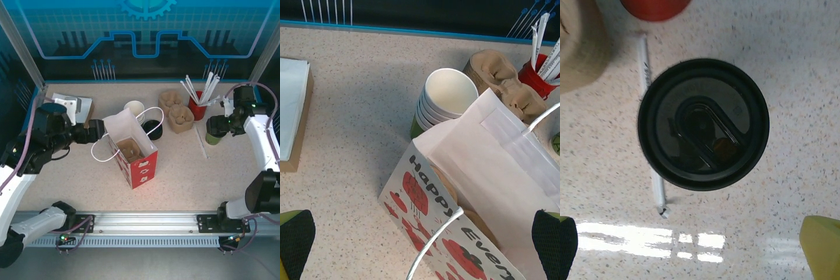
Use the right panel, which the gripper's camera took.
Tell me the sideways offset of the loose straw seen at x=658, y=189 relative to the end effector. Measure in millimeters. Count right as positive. -30
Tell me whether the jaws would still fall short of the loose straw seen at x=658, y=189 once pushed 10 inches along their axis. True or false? False.
